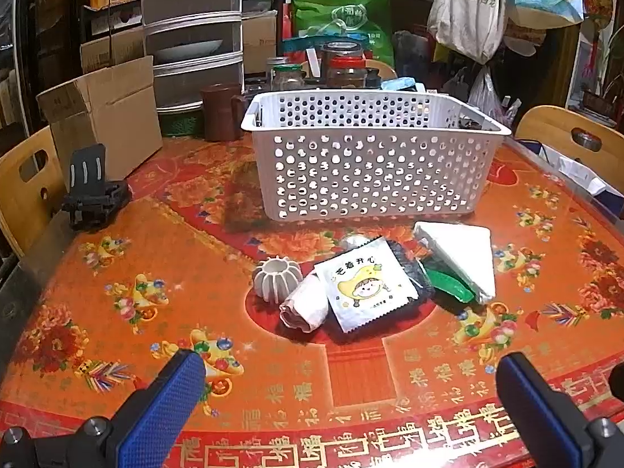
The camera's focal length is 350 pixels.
If the basket @ (342, 155) were set centered on the small printed packet @ (367, 283), would some of the small printed packet @ (367, 283) still show around it when seen from above?
no
Answer false or true: the basket @ (342, 155) would be the shorter one if set beside the small printed packet @ (367, 283).
false
